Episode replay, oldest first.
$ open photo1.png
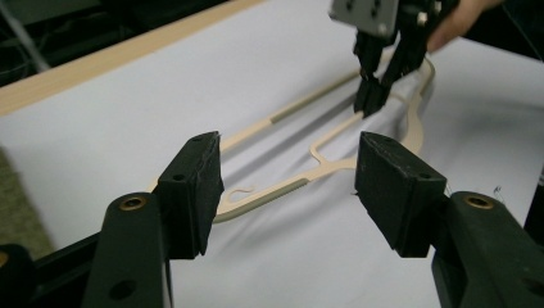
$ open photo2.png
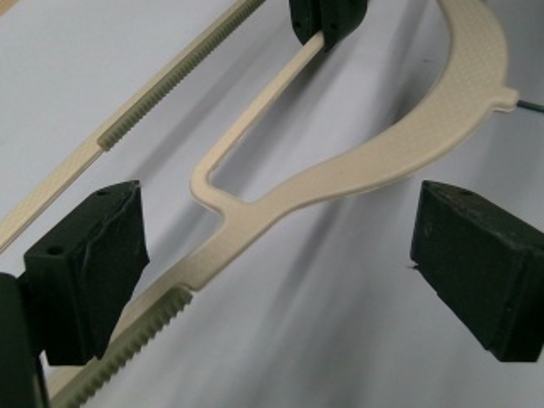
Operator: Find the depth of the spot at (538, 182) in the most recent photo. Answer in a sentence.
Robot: The depth of the spot at (538, 182) in the most recent photo is 159mm.
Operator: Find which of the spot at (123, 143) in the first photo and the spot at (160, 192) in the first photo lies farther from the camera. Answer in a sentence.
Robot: Of the spot at (123, 143) in the first photo and the spot at (160, 192) in the first photo, the one farther from the camera is the spot at (123, 143) in the first photo.
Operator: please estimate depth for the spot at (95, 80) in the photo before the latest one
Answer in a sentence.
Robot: The camera's distance to the spot at (95, 80) in the photo before the latest one comes out to 376mm.
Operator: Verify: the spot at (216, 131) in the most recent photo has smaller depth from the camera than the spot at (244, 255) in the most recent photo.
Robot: No.
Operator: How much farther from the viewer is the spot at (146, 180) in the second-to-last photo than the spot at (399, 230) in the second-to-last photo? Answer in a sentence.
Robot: The spot at (146, 180) in the second-to-last photo sits deeper in the scene than the spot at (399, 230) in the second-to-last photo, by 190mm.
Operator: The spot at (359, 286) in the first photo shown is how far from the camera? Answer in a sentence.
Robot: The spot at (359, 286) in the first photo shown lies at roughly 212mm from the camera.
